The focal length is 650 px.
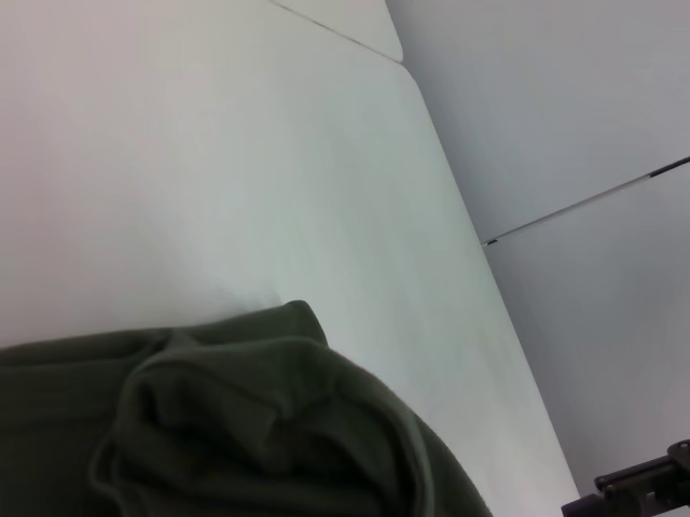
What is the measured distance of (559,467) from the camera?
1.950 ft

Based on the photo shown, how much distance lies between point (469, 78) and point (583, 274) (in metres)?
0.23

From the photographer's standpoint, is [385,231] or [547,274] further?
[547,274]

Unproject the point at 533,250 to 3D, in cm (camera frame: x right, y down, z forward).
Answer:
(19.8, -1.2, 66.7)

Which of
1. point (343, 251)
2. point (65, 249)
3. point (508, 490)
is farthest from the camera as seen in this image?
point (508, 490)

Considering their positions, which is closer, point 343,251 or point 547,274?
point 343,251

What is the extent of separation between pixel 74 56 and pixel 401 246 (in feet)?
0.91

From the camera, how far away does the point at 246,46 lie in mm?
423

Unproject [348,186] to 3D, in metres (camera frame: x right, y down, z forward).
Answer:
(0.008, -0.054, 0.468)

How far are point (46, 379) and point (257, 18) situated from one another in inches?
12.28

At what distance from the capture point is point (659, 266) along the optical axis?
61.1 cm

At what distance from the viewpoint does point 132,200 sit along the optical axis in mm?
290

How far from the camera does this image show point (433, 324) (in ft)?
1.63

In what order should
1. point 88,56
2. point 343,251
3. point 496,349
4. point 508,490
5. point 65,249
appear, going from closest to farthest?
point 65,249 → point 88,56 → point 343,251 → point 508,490 → point 496,349

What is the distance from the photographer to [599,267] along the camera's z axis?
0.64 metres

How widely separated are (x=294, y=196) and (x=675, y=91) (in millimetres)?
390

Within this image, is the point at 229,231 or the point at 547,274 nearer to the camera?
the point at 229,231

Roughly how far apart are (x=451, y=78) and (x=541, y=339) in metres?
0.29

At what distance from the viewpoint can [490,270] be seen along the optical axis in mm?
648

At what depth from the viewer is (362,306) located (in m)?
0.42

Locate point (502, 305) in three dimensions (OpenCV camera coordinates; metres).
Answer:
(0.160, 0.042, 0.639)

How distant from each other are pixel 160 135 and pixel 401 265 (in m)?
0.22

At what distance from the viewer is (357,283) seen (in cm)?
42.4
